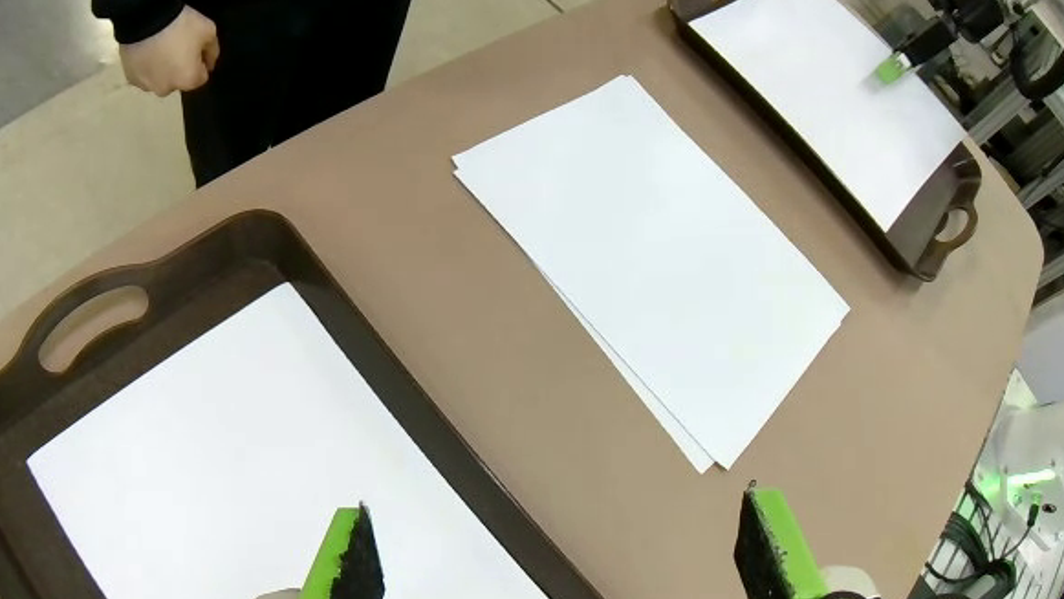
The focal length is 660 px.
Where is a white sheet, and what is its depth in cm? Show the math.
Location: (652, 244)
Edges: (536, 120), (788, 390)
Apparent size = sqrt((788 - 536)^2 + (390 - 120)^2) = 369 px
Real size ≈ 29.9 cm
Depth = focal length * real size / apparent size = 660 * 29.9 / 369 = 53.5 cm
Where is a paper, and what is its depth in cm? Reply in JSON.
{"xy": [810, 57], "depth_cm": 68.0}
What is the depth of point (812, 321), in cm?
52.8
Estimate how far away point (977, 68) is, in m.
2.50
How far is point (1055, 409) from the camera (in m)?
0.66
